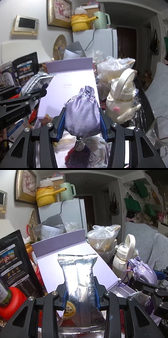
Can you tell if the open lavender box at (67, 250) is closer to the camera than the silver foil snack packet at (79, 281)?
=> no
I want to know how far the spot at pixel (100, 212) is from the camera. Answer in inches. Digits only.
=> 119.6
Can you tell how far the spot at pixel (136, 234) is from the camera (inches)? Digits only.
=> 26.7
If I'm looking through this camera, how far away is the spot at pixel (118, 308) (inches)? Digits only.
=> 2.1
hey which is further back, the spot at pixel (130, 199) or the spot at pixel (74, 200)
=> spot at pixel (130, 199)
